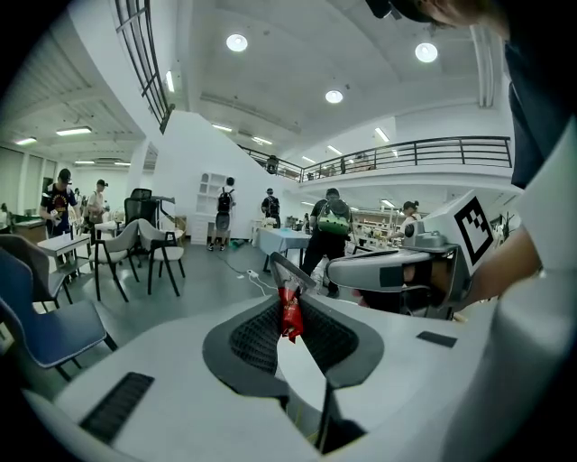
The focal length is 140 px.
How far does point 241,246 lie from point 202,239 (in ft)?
3.771

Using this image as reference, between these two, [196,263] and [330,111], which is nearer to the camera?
[196,263]

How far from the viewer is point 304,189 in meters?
7.368

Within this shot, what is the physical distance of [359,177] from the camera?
450.4 cm

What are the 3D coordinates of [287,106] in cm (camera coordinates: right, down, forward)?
(-6.0, -587.0, 548.0)

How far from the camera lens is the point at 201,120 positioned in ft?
10.631

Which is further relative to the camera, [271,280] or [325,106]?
[325,106]

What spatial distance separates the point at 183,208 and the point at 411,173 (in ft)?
22.080

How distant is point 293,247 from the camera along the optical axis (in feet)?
6.528

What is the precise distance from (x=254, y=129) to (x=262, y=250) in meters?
8.621

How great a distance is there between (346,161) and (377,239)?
475.8cm

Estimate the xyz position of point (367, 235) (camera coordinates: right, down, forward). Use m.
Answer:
(1.440, 0.170, 2.284)

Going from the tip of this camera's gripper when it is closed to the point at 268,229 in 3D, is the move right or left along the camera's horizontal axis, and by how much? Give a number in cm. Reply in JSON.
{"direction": "left", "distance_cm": 35.5}

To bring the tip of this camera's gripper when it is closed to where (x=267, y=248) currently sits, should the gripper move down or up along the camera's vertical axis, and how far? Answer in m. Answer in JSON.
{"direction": "down", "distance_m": 0.311}

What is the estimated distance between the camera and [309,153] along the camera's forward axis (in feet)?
30.834

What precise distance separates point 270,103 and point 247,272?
749.5cm

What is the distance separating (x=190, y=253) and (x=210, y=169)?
2.581 meters

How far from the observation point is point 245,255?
10.818ft

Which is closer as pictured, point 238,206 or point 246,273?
point 246,273

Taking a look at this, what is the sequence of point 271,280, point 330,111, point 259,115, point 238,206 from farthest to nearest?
point 259,115
point 330,111
point 238,206
point 271,280

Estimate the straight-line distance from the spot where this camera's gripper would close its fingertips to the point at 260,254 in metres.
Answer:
3.700

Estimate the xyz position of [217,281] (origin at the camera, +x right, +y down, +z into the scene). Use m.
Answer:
(-1.090, 0.855, 1.886)

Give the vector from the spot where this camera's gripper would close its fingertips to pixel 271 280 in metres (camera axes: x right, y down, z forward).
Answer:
(-0.295, 0.892, 2.152)

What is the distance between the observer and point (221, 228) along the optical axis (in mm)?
3264

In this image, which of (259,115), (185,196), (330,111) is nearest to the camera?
(185,196)

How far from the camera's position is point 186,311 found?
110.1cm

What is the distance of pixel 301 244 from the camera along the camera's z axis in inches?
81.87
